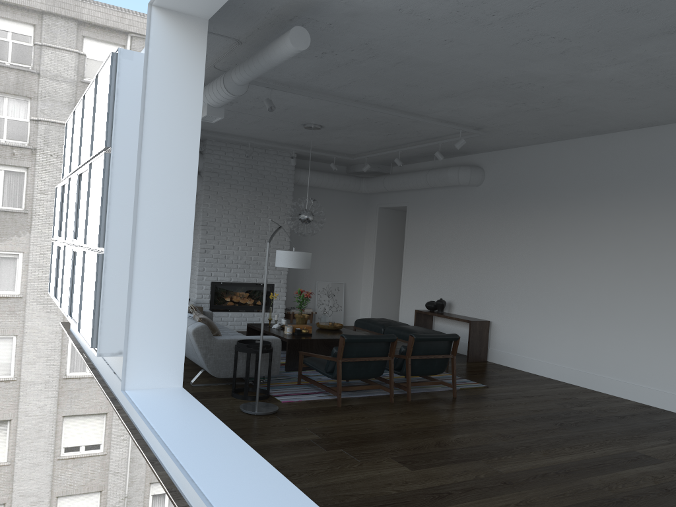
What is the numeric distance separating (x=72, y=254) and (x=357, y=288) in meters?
6.87

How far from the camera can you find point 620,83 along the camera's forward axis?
17.6 ft

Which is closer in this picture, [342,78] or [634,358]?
[342,78]

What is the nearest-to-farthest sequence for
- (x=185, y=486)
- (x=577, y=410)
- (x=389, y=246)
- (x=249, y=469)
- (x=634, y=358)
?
(x=249, y=469) → (x=185, y=486) → (x=577, y=410) → (x=634, y=358) → (x=389, y=246)

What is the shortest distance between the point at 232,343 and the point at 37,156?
10.8 metres

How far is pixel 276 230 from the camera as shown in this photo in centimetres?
564

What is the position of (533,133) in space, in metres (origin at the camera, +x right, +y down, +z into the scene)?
(2.57, -1.57, 7.67)

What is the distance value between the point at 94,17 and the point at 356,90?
11.4 m

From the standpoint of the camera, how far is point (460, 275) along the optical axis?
31.3ft

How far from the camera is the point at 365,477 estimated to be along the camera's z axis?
3.93 m

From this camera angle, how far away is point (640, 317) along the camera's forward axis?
22.5 feet

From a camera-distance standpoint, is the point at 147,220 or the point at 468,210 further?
the point at 468,210

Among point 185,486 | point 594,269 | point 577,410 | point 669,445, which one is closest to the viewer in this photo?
point 185,486

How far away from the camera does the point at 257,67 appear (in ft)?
14.3

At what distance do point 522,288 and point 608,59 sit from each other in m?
4.22

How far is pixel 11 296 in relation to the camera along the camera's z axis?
14.0 m

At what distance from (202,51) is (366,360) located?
11.3 ft

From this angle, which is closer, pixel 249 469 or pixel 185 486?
pixel 249 469

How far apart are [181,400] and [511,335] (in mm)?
6244

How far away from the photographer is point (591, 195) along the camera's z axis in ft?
24.7

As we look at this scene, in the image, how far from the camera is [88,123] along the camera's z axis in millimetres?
13979

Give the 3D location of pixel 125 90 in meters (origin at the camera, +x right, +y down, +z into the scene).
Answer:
(-1.63, -1.25, 4.49)

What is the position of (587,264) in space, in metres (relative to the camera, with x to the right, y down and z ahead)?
(3.20, 0.14, 7.51)
